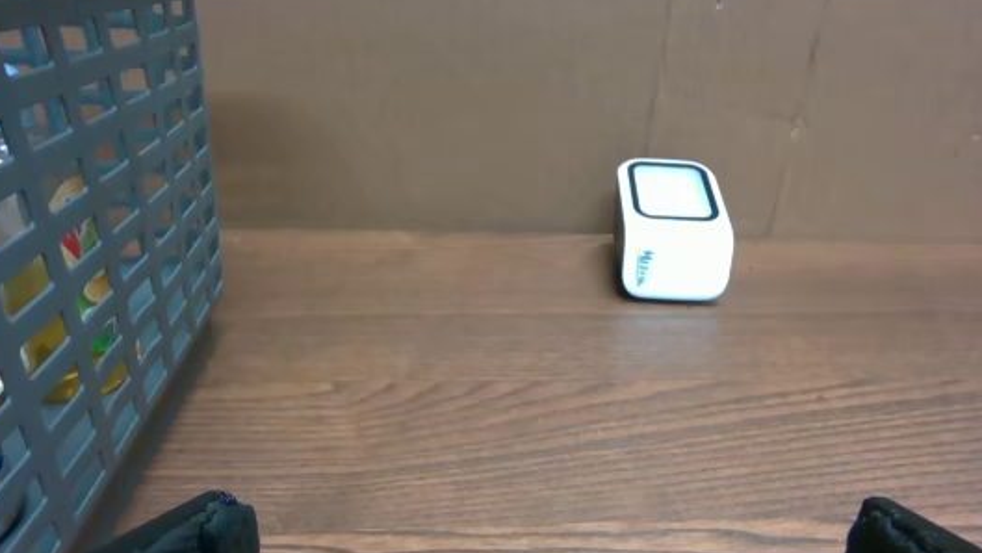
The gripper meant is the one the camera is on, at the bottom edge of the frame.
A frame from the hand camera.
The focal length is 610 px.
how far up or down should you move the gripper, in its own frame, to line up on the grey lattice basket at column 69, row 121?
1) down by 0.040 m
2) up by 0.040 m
2
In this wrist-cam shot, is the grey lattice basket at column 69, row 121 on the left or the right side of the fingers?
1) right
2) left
2
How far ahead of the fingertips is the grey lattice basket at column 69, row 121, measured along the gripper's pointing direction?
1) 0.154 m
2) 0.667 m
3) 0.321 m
1
